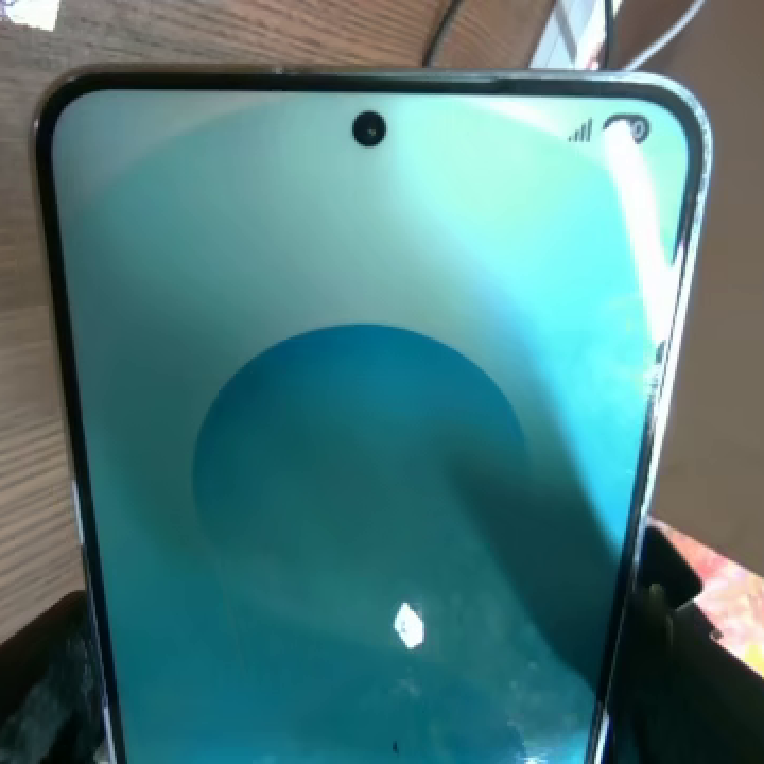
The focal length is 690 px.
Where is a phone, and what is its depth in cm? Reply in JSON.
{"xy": [370, 255], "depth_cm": 7.4}
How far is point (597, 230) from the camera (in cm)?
7.2
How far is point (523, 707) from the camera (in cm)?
9.2
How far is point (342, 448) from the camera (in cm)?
8.1
